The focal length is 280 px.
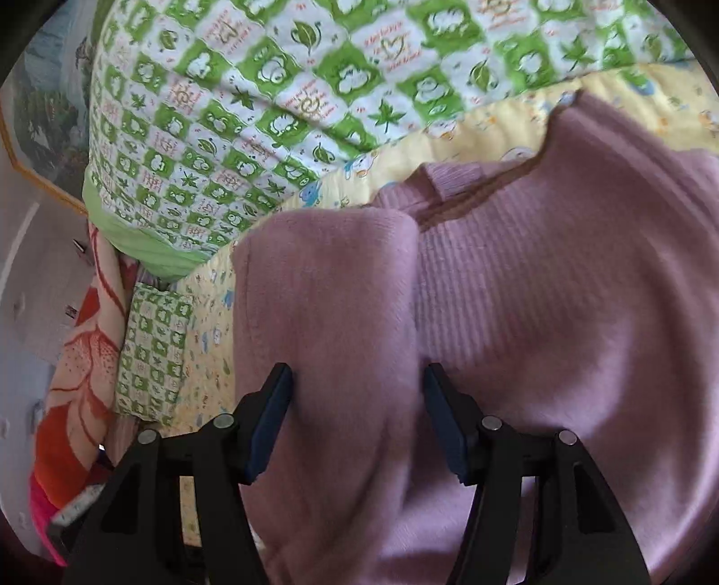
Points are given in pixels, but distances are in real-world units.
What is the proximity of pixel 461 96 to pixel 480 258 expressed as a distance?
138 mm

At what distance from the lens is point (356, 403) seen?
0.332ft

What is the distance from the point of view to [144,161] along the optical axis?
23.5cm

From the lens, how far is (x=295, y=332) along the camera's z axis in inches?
4.96

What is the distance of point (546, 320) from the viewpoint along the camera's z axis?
0.085 metres

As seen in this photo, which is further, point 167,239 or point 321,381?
point 167,239

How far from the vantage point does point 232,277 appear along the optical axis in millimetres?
372

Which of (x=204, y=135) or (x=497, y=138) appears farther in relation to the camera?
(x=204, y=135)

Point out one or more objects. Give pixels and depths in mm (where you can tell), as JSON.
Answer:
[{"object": "orange floral blanket", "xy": [81, 360]}, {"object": "folded sleeve", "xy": [324, 324], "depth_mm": 118}]

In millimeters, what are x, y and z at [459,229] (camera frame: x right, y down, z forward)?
(48, -31, 121)

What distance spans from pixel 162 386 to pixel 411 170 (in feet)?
2.186

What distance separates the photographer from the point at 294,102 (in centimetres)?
17.8

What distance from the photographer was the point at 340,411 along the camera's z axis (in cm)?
10.4

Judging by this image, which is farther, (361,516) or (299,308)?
(299,308)

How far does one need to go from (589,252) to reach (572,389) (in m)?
0.050

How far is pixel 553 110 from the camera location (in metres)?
0.107

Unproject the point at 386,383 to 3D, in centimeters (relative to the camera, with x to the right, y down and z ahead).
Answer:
(1.1, 3.2, 10.0)

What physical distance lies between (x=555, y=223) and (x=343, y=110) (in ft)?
0.582
